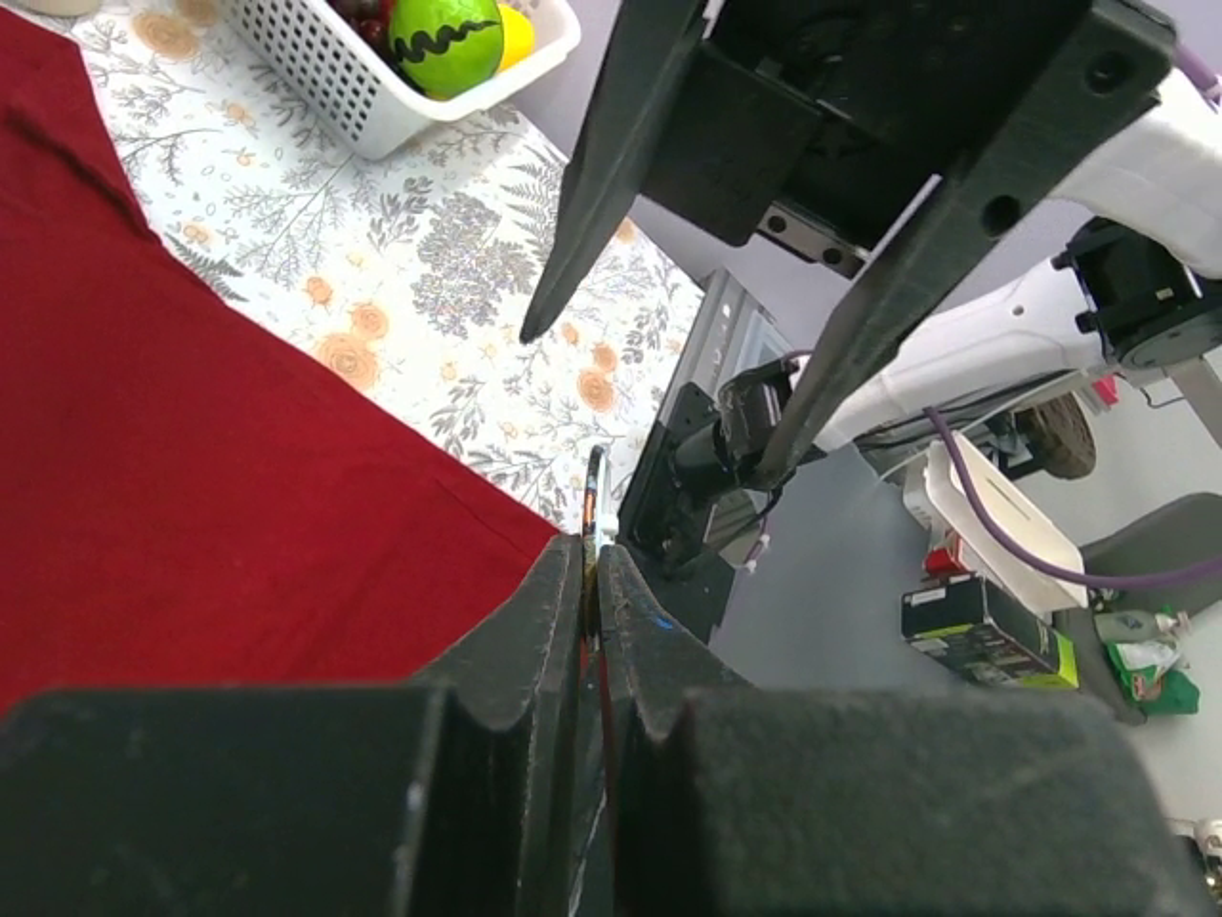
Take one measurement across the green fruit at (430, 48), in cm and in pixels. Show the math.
Physical size ≈ 8.0 cm
Edge pixels: (390, 48), (503, 48)
Size in the image = 503 - 390 = 113 px
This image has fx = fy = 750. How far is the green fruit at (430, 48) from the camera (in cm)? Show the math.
Depth = focal length × physical size / size in the image = 750 × 8.0 / 113 = 53.1 cm
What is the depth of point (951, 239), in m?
0.173
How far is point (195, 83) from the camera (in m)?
0.517
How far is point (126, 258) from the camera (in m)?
0.435
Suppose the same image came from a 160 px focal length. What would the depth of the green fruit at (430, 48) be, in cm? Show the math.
Depth = focal length × physical size / size in the image = 160 × 8.0 / 113 = 11.3 cm
